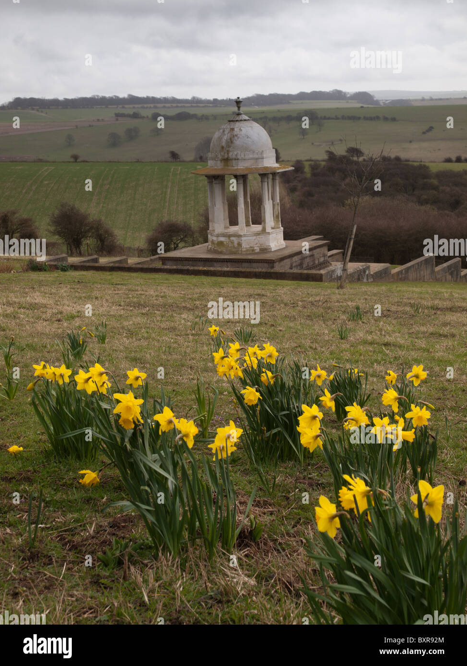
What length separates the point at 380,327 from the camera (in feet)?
27.4

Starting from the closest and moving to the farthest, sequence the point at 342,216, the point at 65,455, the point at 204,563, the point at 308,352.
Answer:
the point at 204,563, the point at 65,455, the point at 308,352, the point at 342,216

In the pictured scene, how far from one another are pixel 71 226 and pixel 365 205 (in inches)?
907

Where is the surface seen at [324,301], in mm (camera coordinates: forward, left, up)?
(11039, -1689, 584)

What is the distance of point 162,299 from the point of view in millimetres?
11118

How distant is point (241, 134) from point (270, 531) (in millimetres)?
18497

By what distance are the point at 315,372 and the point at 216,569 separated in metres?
1.52

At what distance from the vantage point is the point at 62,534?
2.89 m

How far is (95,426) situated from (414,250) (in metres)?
32.7

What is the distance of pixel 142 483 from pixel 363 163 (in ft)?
78.1

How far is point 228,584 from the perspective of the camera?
7.96 feet

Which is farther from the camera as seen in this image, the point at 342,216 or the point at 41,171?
the point at 41,171

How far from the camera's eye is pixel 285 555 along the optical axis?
269cm

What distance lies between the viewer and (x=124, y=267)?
62.9ft

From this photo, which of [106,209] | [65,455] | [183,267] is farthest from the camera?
[106,209]

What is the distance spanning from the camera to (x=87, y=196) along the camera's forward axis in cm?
5945

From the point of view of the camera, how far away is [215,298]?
452 inches

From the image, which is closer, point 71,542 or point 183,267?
point 71,542

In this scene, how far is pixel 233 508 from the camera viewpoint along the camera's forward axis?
2533 millimetres

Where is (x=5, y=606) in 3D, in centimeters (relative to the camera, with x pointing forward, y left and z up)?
(232, 90, -107)

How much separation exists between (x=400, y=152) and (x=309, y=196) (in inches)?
1188

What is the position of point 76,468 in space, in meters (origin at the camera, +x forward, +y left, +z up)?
(3.63, 0.96, -0.83)

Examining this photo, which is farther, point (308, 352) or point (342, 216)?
point (342, 216)
